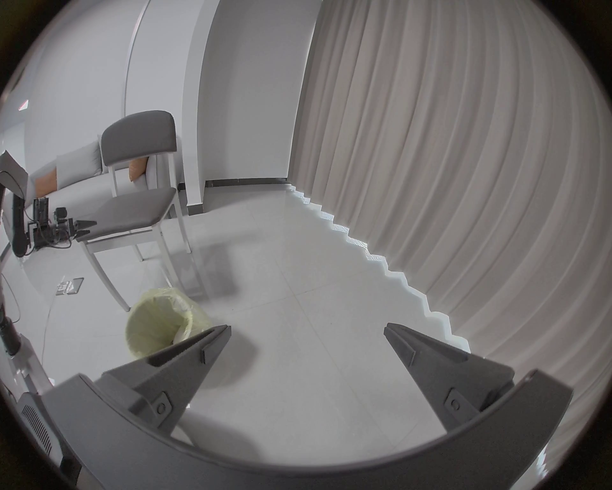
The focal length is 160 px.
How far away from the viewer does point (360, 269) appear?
1.067 metres

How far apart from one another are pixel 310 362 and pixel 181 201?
1821 millimetres

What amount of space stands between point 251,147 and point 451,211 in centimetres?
205.8

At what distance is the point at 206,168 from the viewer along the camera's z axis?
1.669m

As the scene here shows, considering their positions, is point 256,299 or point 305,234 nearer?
point 256,299

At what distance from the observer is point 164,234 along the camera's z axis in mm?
1000

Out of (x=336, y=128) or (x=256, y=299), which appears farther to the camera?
(x=336, y=128)

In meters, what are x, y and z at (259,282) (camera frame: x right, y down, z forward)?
(-0.246, 0.194, 0.846)

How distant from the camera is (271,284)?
84.7cm

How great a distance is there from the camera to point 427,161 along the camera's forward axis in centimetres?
75.0

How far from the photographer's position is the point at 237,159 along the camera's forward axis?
1.780 meters

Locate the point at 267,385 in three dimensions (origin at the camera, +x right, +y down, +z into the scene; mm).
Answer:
(-138, 493, 467)

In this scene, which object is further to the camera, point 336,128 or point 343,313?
point 336,128

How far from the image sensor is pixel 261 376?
0.489 metres

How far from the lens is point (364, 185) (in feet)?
3.883

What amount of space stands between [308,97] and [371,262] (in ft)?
6.184

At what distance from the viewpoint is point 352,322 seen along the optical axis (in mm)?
739

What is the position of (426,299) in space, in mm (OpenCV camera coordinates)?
(746, 336, 864)

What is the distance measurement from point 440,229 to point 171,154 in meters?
1.407

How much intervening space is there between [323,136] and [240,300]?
158.3 cm

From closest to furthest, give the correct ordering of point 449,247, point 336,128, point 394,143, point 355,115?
1. point 449,247
2. point 394,143
3. point 355,115
4. point 336,128

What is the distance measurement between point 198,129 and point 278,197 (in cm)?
106.6

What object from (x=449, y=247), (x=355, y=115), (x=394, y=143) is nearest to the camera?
(x=449, y=247)
